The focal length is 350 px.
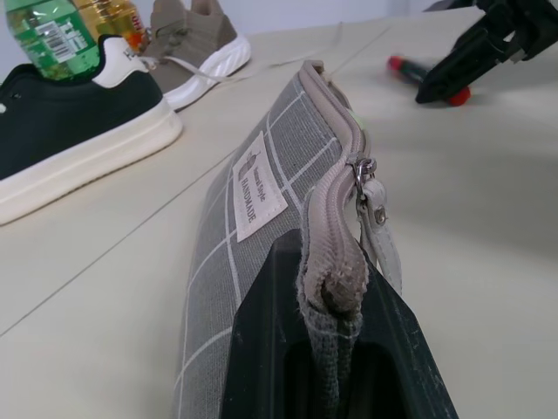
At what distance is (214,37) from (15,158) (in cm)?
30.1

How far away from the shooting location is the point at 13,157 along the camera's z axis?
0.297 meters

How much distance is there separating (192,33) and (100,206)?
28.2 centimetres

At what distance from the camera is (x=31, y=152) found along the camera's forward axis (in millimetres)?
301

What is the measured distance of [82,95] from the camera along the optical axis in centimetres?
30.4

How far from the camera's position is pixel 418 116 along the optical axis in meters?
0.279

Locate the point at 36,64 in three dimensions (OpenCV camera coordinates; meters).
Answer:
(-0.214, -0.130, 0.299)

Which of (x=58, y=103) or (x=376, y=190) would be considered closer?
(x=376, y=190)

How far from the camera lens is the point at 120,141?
0.329 meters

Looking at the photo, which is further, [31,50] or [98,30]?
[98,30]

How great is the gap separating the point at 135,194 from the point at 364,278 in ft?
0.891

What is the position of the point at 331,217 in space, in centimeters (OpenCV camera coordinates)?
(1.1, 0.1, 7.2)

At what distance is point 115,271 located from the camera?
0.711 ft

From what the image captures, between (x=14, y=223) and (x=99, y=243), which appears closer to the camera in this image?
(x=99, y=243)

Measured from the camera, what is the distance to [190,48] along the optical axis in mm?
449

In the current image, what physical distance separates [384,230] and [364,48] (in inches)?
17.40

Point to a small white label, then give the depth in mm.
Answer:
(250, 188), 149 mm

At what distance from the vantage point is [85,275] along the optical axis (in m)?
0.222
